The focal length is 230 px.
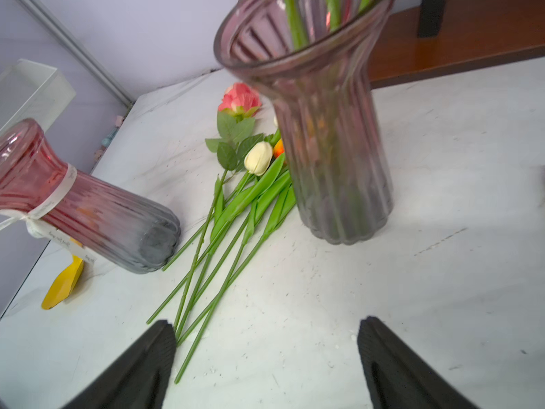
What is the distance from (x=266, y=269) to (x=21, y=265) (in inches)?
25.78

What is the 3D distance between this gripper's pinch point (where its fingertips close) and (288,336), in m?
0.171

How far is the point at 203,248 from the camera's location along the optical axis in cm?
34.2

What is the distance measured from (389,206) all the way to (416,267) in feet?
0.203

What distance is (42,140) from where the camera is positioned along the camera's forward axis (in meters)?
0.216

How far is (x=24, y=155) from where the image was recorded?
200mm

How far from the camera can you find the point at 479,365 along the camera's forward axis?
0.187 metres

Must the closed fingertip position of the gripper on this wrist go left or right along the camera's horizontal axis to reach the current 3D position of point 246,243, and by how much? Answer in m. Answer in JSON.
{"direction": "left", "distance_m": 0.033}

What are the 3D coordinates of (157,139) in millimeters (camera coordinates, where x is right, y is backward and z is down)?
(-280, -546, -147)

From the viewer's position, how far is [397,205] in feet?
0.870

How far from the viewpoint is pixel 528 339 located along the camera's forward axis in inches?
7.25

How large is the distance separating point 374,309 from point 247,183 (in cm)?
22.6

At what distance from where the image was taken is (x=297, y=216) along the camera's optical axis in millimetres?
307

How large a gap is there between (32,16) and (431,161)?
0.936m

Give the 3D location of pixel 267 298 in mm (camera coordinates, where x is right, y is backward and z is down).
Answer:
(-6, -272, 103)

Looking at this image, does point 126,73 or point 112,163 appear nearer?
point 112,163

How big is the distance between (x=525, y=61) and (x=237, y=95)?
1.274 feet

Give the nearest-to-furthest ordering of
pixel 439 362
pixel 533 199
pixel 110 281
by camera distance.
pixel 439 362
pixel 533 199
pixel 110 281

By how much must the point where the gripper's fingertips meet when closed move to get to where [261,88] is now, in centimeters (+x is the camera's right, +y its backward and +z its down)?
(-0.3, -2.2, -10.5)

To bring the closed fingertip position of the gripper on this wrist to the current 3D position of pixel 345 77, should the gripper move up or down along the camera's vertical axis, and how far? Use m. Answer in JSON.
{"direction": "up", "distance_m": 0.109}

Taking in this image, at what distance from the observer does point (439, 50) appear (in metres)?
0.324

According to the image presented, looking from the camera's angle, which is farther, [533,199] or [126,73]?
[126,73]

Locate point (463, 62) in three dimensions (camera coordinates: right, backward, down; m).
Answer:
(0.248, -0.304, -0.173)

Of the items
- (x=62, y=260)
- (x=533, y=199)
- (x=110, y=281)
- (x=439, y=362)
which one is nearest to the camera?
(x=439, y=362)

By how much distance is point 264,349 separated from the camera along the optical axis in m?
0.248

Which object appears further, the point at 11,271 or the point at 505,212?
the point at 11,271

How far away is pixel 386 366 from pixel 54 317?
55.2 centimetres
